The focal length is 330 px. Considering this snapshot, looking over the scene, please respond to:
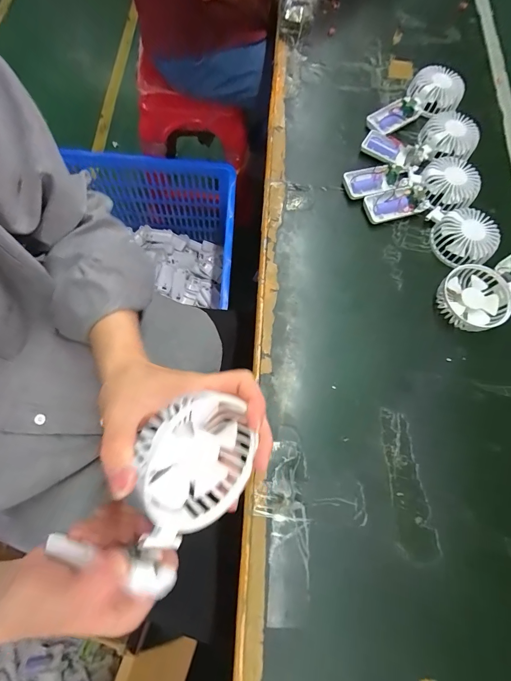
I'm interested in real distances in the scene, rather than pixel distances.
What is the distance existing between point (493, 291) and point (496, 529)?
29.6cm

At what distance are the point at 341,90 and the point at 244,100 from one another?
0.312 m

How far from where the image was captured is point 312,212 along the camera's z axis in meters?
0.509

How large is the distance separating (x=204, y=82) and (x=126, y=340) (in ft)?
2.548

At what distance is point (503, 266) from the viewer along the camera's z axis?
472 mm

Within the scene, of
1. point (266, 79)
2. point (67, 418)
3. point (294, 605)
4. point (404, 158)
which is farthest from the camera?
point (266, 79)

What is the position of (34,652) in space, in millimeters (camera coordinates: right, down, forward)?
(-462, 654, 698)

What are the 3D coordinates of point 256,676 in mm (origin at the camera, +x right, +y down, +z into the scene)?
(1, 329, 326)

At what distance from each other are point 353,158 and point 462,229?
0.199m

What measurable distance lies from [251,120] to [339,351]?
713mm

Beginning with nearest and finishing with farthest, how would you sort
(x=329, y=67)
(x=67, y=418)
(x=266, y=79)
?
(x=67, y=418) → (x=329, y=67) → (x=266, y=79)

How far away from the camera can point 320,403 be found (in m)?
0.417

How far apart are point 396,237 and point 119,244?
0.385m

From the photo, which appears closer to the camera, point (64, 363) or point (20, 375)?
point (20, 375)

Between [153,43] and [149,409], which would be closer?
[149,409]

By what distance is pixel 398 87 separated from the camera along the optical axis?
0.572m

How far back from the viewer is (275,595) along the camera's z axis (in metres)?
0.345

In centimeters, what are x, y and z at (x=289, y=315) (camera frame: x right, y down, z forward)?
(4.6, -3.4, 45.0)

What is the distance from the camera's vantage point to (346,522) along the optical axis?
377 millimetres

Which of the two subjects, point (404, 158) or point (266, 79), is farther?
point (266, 79)

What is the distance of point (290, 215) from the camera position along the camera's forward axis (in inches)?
19.93

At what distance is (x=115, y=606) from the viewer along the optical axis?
0.209m

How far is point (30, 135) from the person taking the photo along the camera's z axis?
26.7 centimetres
